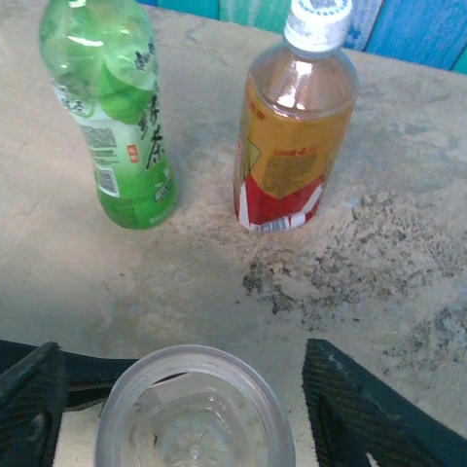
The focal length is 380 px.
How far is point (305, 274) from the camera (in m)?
0.31
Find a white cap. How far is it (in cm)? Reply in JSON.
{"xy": [319, 20], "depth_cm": 18.0}
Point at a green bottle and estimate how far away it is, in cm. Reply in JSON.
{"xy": [110, 108], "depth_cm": 21.6}
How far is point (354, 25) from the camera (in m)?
0.44
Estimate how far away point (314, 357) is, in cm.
8.8
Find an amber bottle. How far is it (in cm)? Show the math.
Position in the image: (294, 125)
Opposite edges: (243, 108), (349, 121)
Size in the image = √((349 − 243)² + (121 − 108)²) = 107 px
Actual size ≈ 6.4 cm
Distance from the camera = focal length × actual size / size in the image = 380 × 6.4 / 107 = 22.7 cm
